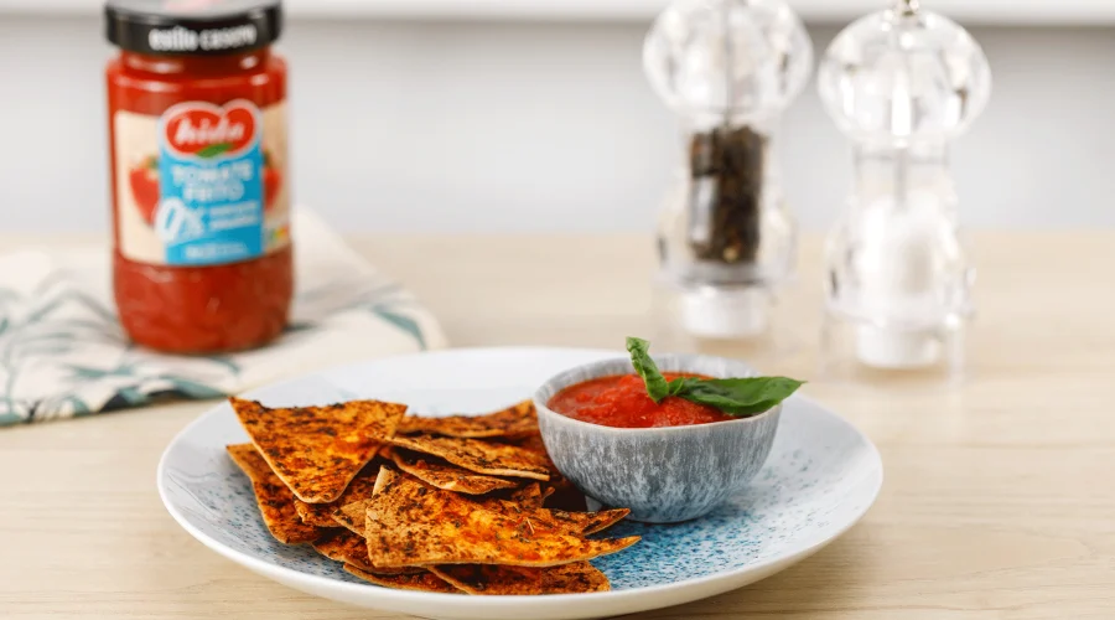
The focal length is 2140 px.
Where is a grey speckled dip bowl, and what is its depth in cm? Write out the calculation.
Position in the image: (658, 451)
Opposite edges: (544, 439), (767, 454)
Size in pixels = sqrt((767 - 544)**2 + (454 - 439)**2) = 224 px
Actual size ~ 8.3 cm
Depth = focal length * actual size / size in pixels = 2140 * 8.3 / 224 = 79.3 cm
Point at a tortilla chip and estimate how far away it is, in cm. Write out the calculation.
Position in the image: (463, 533)
Opposite edges: (364, 521), (637, 541)
Size in pixels = sqrt((637 - 364)**2 + (541 - 521)**2) = 274 px
Actual size ~ 9.4 cm
Depth = focal length * actual size / size in pixels = 2140 * 9.4 / 274 = 73.4 cm
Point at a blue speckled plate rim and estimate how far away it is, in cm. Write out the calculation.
Position in the image: (518, 600)
Opposite edges: (161, 496), (850, 526)
Size in pixels = sqrt((850 - 161)**2 + (526 - 496)**2) = 690 px
Actual size ~ 23.3 cm
Depth = focal length * actual size / size in pixels = 2140 * 23.3 / 690 = 72.3 cm
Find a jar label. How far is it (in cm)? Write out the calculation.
Position in the image: (201, 184)
Opposite edges: (117, 202), (285, 165)
Size in pixels = sqrt((285 - 117)**2 + (202 - 165)**2) = 172 px
Actual size ~ 7.8 cm
Depth = focal length * actual size / size in pixels = 2140 * 7.8 / 172 = 97.0 cm
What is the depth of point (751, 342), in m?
1.063
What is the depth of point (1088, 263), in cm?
120.9
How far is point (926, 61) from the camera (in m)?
0.962
